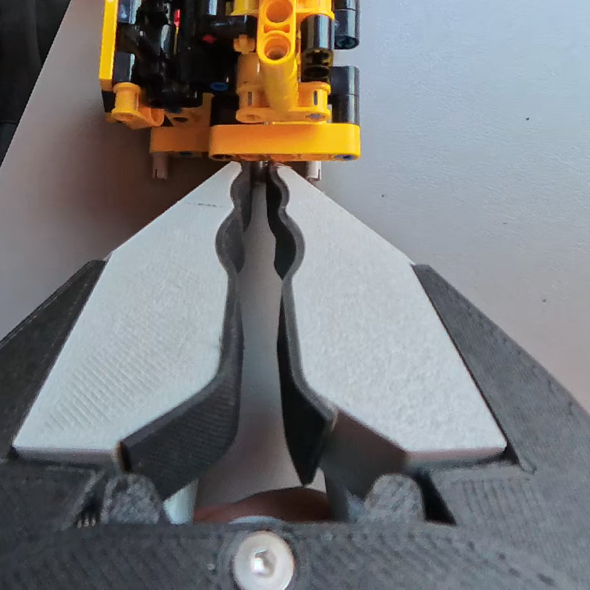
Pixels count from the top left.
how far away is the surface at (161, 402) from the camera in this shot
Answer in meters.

0.072 meters

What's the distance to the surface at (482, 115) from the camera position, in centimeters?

15.7 centimeters

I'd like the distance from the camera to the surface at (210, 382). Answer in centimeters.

7.5 centimeters

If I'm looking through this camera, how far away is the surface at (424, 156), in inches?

6.1 inches

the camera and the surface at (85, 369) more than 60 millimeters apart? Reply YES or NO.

YES

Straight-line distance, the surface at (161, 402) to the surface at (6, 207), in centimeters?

12.4 centimeters

